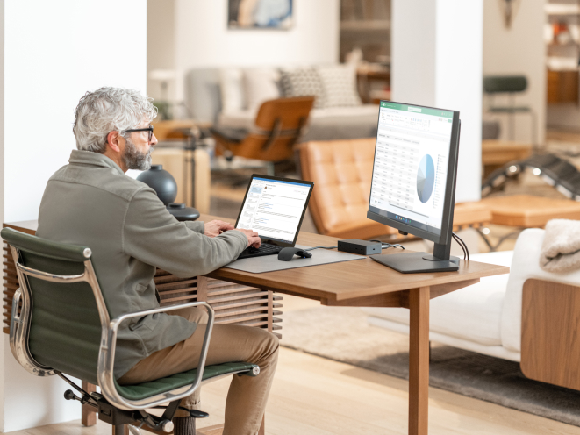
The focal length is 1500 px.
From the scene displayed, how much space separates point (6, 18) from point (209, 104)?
491 inches

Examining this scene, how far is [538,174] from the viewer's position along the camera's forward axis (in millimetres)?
10431

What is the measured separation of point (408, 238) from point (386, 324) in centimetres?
337

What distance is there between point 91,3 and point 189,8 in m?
12.5

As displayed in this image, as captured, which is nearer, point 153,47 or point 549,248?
point 549,248

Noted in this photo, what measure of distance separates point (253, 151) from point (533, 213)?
253 inches

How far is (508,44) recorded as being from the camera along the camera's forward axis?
22.1 metres

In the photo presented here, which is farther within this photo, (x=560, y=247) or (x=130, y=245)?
(x=560, y=247)

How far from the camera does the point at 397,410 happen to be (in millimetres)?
5834

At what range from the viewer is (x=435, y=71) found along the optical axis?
911 centimetres

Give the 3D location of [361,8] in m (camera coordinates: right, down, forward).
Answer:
(1.03, -2.99, 21.42)

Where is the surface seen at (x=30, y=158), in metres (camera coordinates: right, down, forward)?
(-0.96, -0.22, 5.51)

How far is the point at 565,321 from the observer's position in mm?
5481

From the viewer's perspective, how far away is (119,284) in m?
3.80

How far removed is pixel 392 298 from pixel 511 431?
5.40 ft

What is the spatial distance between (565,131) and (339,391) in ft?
58.6

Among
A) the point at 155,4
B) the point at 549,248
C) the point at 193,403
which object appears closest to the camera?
the point at 193,403

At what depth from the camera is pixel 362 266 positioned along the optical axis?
417 centimetres

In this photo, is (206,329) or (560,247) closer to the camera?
(206,329)

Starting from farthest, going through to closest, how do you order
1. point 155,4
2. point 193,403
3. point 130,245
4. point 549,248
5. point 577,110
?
point 577,110 > point 155,4 > point 549,248 > point 193,403 > point 130,245

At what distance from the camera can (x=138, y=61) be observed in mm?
5934

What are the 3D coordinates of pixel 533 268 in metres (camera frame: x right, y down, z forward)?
(0.92, 0.19, 5.67)

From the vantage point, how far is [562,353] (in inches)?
217
